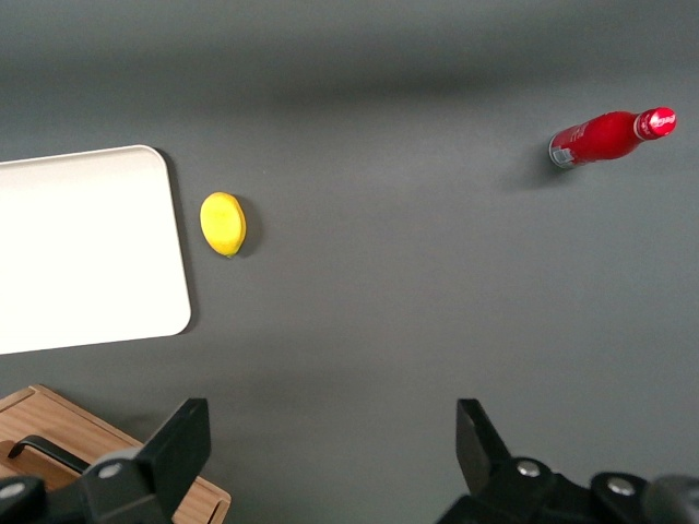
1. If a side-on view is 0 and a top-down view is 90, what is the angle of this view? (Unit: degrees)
83
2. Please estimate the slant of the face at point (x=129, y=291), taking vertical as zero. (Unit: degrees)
90
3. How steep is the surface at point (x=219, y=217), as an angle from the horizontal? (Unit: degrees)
4
